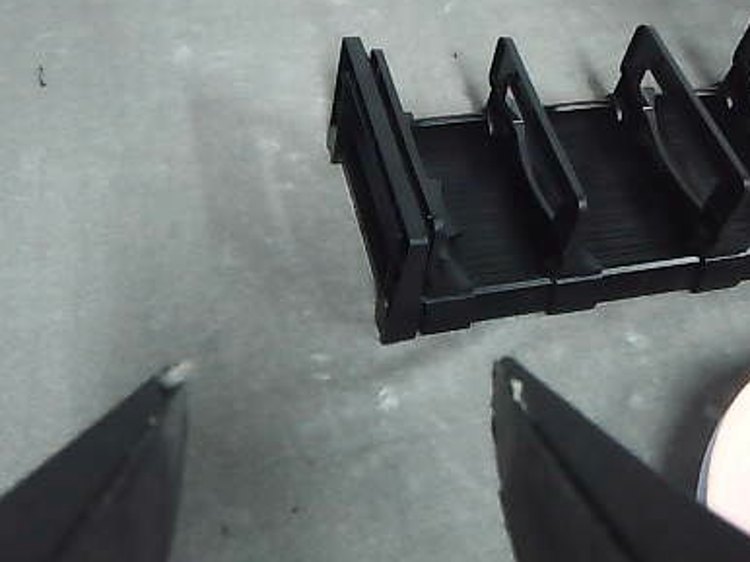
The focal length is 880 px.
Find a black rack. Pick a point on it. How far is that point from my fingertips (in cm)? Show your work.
Where the fingertips would meet: pixel (348, 390), depth: about 12.3 cm
Black rack: pixel (523, 205), depth: about 45.0 cm
Forward = object depth - fingertip depth = 45.0 - 12.3 = 32.7 cm
Right of the fingertips: about 9.2 cm
Down from the fingertips: about -1.6 cm
Straight-line distance = sqrt(forward^2 + right^2 + down^2) = sqrt(32.7^2 + 9.2^2 + (-1.6)^2) = 34.0 cm
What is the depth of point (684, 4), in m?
0.58
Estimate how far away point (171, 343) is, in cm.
39.1
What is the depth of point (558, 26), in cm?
55.4
